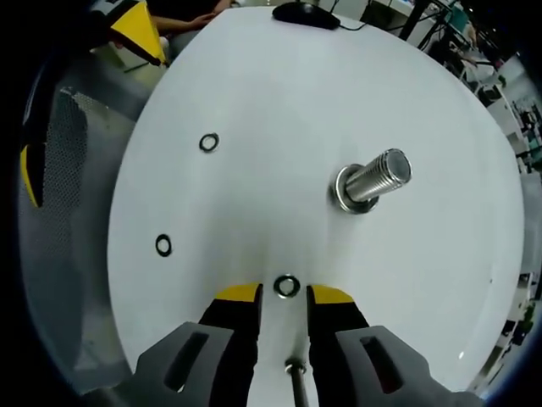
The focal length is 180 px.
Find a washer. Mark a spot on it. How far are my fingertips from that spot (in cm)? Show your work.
Where the fingertips would meet: at (282, 289), depth ≈ 12.5 cm
Washer: at (288, 287), depth ≈ 12.4 cm
Forward = object depth − fingertip depth = 12.4 − 12.5 = -0.1 cm
Right of the fingertips ≈ 0.4 cm
Down from the fingertips ≈ -0.3 cm
Total distance = √(forward² + right² + down²) = √((-0.1)² + 0.4² + (-0.3)²) = 0.5 cm
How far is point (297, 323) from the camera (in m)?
0.120
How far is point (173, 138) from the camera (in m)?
0.139
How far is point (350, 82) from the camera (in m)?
0.149
